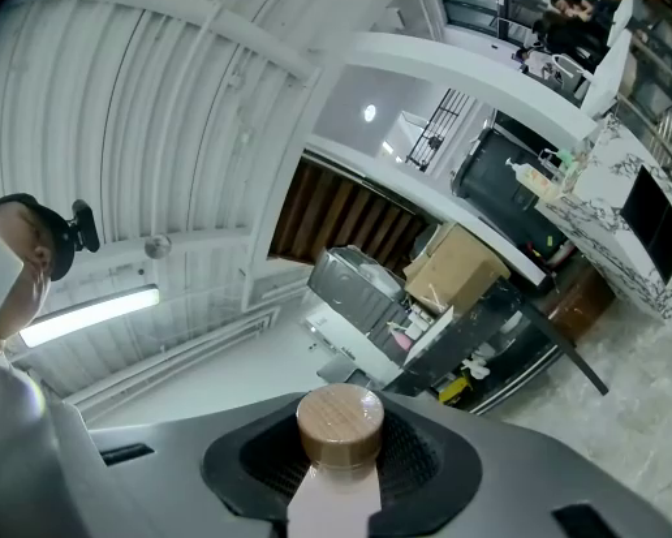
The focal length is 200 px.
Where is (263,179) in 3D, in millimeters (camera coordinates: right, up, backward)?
(-707, 886, -1842)

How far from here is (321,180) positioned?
2.306m

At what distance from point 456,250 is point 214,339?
9.354ft

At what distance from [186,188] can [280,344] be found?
8.238 ft

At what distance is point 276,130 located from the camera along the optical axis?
5.416ft

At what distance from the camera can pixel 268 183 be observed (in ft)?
5.957

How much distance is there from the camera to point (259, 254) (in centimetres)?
225.3

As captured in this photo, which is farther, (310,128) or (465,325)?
(310,128)

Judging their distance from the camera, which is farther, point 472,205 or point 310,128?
point 310,128

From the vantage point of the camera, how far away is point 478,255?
102.2 centimetres

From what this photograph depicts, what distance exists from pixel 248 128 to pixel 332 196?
1226 millimetres

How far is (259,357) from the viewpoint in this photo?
2.702 meters

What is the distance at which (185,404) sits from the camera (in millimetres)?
1781

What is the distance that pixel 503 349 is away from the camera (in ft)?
3.103

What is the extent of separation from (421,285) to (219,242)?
1.863 meters

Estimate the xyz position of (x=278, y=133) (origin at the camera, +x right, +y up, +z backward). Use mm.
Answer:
(-540, 1255, -1654)
